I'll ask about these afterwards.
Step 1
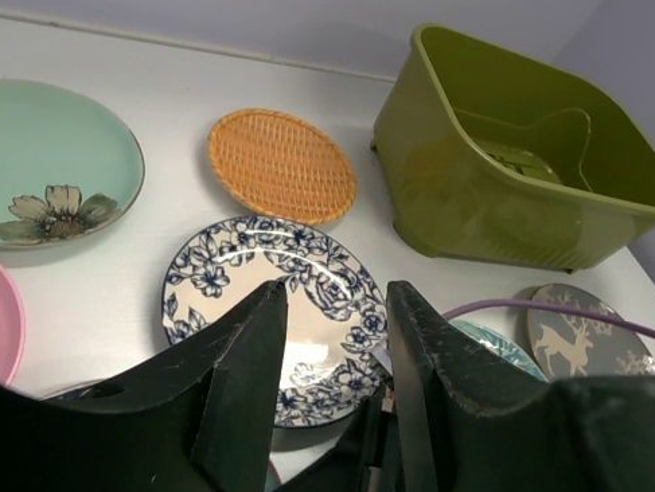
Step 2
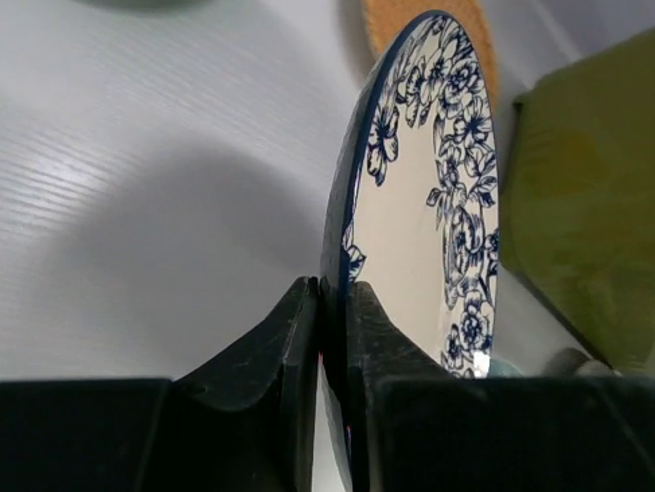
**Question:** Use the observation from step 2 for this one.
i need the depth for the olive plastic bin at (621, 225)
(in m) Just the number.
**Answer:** 0.384

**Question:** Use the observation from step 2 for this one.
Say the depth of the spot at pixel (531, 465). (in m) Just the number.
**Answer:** 0.030

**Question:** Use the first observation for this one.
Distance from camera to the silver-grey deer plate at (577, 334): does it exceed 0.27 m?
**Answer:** yep

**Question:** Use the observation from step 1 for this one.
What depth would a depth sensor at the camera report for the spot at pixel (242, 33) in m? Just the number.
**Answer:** 0.722

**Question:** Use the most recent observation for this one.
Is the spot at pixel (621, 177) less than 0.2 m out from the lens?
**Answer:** nope

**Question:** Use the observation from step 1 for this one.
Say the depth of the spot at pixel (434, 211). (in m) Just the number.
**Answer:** 0.570

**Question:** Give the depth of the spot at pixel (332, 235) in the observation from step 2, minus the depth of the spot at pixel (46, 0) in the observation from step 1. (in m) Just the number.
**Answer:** -0.475

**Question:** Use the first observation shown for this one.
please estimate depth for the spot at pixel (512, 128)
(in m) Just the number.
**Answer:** 0.793

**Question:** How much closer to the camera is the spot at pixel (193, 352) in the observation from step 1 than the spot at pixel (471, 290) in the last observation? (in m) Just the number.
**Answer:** 0.174

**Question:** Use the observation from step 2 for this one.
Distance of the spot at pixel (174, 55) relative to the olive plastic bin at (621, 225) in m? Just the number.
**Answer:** 0.331

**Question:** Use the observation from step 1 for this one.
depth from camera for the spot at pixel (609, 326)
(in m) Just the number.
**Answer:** 0.681

